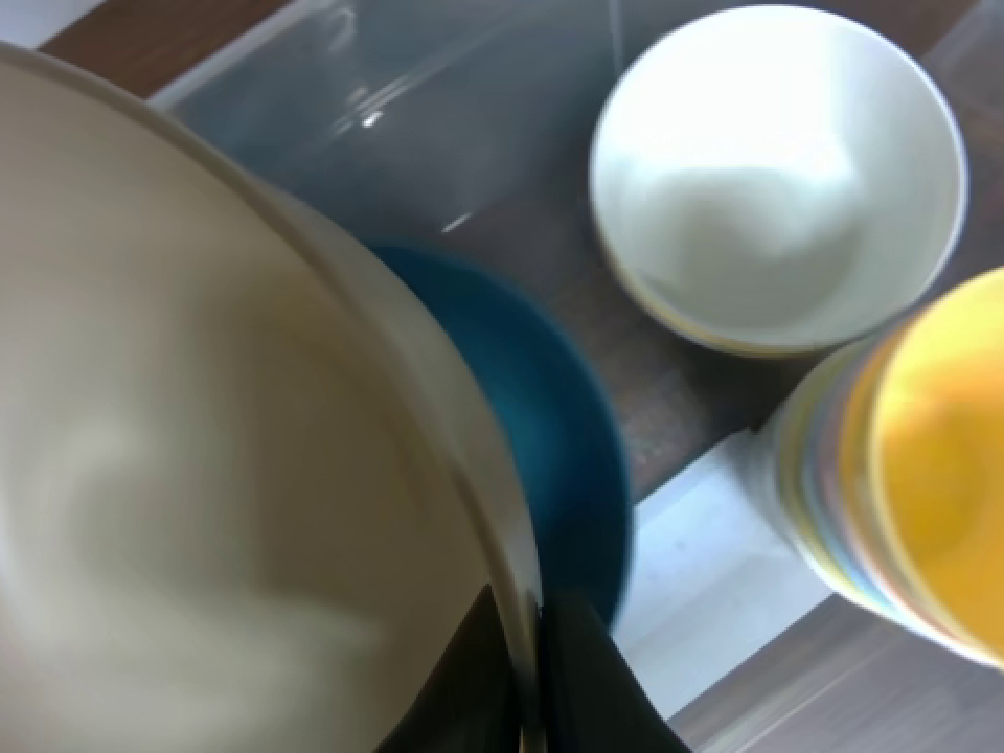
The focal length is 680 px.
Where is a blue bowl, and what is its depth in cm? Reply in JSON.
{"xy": [528, 367], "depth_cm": 22.2}
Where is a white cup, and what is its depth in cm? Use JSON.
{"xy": [779, 166], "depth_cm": 25.9}
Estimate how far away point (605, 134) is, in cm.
22.6
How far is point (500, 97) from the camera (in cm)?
30.9
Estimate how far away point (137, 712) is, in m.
0.139
